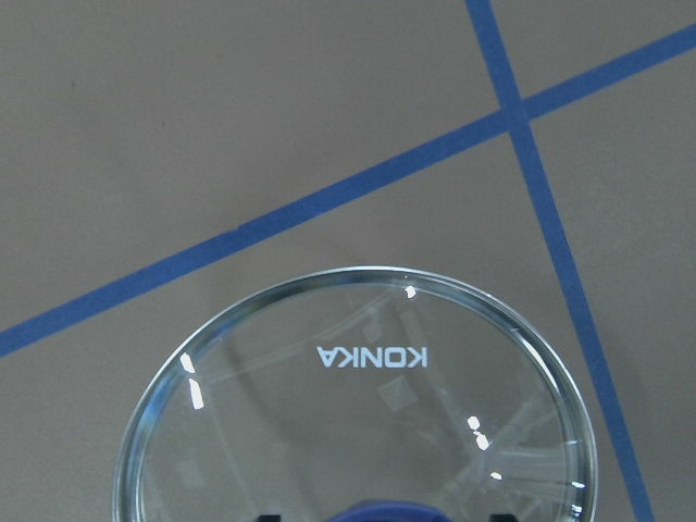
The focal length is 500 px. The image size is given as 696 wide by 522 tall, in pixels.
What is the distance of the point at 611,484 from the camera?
273mm

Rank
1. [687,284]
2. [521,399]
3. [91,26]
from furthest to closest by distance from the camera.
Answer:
[687,284], [521,399], [91,26]

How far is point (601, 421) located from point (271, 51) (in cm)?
24.5

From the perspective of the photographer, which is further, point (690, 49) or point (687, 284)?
point (687, 284)

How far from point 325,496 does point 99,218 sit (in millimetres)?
157

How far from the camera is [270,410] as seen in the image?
22.4 centimetres

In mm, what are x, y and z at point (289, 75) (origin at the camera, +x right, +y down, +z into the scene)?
(-24, -78, 211)

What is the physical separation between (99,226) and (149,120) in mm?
50

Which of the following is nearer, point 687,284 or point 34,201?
point 34,201

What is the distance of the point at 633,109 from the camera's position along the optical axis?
233mm

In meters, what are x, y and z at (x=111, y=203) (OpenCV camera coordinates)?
(-0.100, -0.025, 0.214)

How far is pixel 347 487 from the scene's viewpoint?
227 millimetres

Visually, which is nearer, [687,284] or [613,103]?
[613,103]

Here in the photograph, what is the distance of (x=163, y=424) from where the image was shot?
8.38 inches

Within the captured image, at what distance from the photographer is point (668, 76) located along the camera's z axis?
0.232 meters

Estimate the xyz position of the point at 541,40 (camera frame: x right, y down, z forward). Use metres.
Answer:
(0.085, -0.098, 0.221)

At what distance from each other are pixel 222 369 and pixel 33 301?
8.7 cm

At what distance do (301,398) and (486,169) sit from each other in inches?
5.24

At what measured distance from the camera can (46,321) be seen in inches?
8.70

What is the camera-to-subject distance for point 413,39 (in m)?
0.214

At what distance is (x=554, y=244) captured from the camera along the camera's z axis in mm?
242

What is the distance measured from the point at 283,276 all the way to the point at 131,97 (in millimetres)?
97

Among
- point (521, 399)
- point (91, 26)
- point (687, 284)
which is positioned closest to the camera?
point (91, 26)
